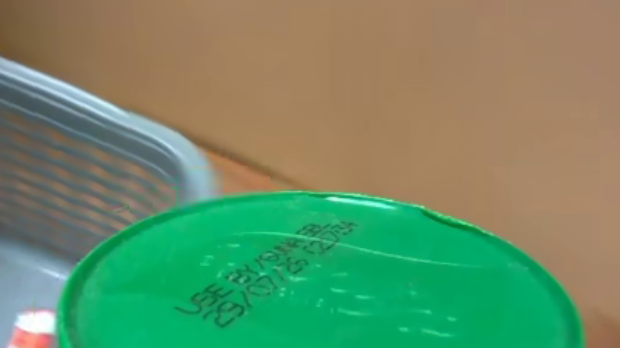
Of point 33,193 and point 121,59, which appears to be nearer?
point 33,193

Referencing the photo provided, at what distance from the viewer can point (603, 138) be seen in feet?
1.84

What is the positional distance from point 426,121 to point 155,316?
585 millimetres

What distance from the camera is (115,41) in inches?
25.75

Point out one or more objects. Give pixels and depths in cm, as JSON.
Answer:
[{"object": "green lid", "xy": [318, 320], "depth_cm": 6.2}, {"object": "plain tan wall", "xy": [510, 78], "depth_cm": 53.8}]

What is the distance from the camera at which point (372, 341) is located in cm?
5.9

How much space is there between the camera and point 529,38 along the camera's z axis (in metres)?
0.50

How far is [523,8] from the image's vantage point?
478 millimetres

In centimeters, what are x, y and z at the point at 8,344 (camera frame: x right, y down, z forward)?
(-30.6, 17.3, 47.7)

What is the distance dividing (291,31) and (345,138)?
173 millimetres

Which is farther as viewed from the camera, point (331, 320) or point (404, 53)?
point (404, 53)

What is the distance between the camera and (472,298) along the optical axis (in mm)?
68

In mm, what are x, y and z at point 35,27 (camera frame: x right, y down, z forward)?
(-376, -201, 668)

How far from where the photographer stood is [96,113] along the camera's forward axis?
0.38 meters

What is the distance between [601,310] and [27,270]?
2.849ft

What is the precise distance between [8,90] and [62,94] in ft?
0.15

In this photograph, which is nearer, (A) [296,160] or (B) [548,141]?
(B) [548,141]

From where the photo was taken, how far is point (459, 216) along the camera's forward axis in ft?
2.38
